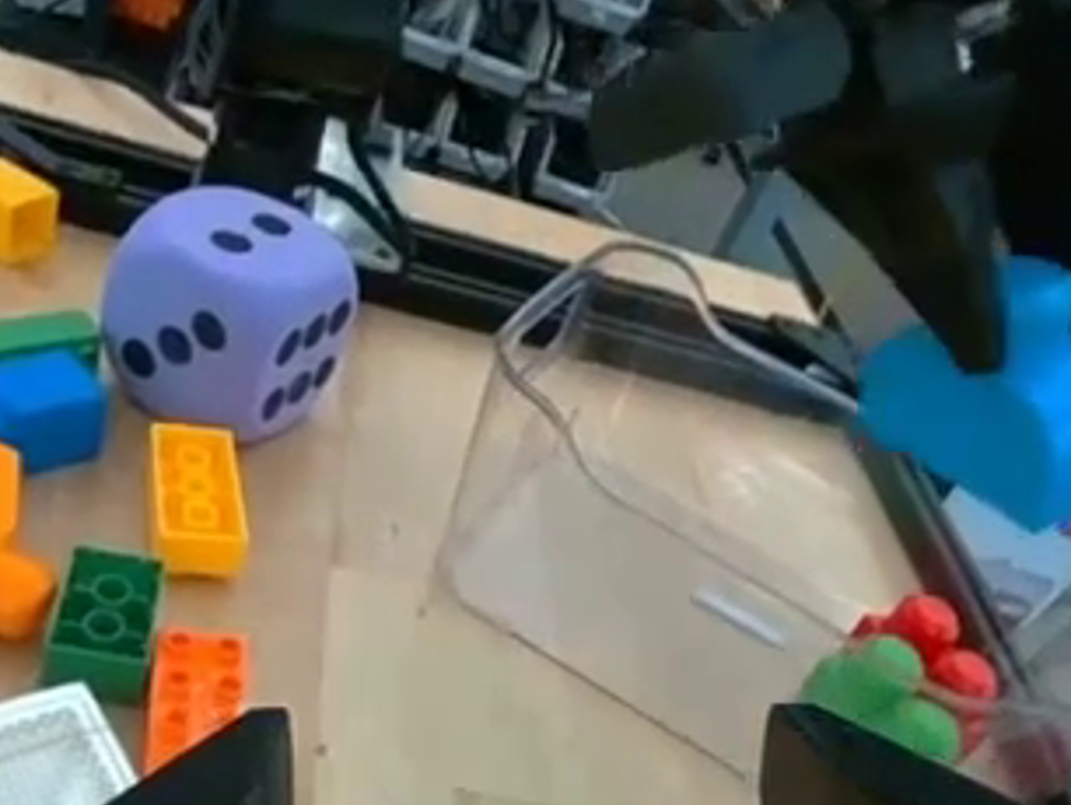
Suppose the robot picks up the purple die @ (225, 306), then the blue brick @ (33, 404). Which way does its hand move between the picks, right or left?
Left
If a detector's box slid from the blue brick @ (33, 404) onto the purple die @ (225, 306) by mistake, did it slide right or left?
Right
